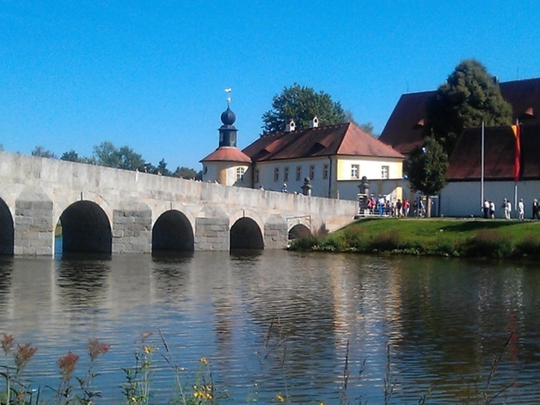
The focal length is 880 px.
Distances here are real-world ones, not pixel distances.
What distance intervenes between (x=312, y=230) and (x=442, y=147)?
536 inches

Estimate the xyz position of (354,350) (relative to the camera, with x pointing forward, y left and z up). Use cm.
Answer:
(1139, -111, -193)

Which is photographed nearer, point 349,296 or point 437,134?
point 349,296

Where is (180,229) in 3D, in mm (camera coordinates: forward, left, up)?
(37276, 3781, -1140)

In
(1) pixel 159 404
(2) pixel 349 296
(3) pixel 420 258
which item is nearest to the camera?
(1) pixel 159 404

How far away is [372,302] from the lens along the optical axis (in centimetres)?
1766

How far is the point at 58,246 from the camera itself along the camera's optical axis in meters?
38.2

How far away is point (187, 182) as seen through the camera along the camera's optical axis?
1412 inches

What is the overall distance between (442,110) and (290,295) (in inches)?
1489

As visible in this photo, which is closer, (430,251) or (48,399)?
(48,399)

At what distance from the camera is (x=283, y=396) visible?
8118mm

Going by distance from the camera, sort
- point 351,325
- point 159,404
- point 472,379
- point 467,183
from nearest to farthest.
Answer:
point 159,404 < point 472,379 < point 351,325 < point 467,183

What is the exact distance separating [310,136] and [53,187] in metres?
34.9

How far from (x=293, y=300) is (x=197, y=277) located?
243 inches

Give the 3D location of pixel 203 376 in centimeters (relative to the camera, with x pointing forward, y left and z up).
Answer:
(730, 56, -145)

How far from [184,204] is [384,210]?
53.8 ft

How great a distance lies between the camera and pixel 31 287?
63.2 ft

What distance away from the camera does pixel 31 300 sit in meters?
16.6

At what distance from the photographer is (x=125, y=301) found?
16862mm

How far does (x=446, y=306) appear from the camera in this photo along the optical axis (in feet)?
55.7

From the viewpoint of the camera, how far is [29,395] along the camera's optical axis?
7667 mm

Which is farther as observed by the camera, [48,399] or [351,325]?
[351,325]

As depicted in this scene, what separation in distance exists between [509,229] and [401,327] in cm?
2259
